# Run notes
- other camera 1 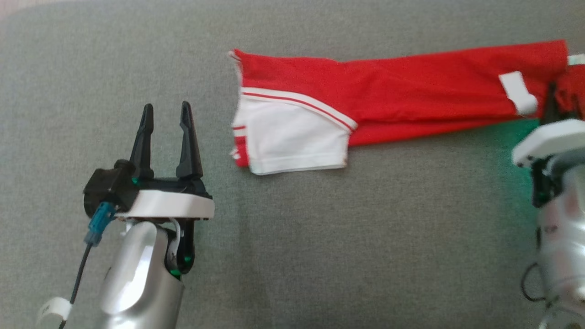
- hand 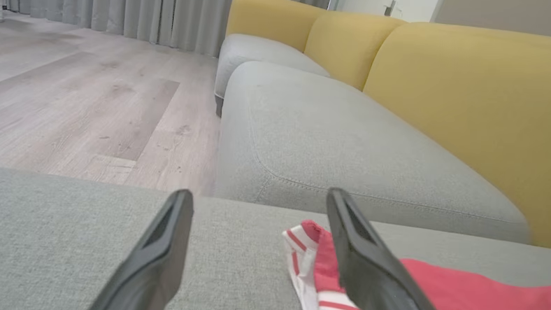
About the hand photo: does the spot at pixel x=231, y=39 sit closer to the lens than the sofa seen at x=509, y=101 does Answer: No.
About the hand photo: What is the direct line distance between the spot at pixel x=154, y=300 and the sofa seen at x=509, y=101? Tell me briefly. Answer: About 3.1 feet apart.
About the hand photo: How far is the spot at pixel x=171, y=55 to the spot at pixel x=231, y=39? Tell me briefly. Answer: About 3.1 feet.
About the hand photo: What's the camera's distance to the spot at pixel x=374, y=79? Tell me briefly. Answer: I'd say 5.0 feet.
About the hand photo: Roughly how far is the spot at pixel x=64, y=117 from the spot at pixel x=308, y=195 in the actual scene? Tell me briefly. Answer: That's roughly 3.8 feet.
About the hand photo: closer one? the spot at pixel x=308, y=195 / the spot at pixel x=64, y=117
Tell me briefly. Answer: The spot at pixel x=308, y=195 is closest.
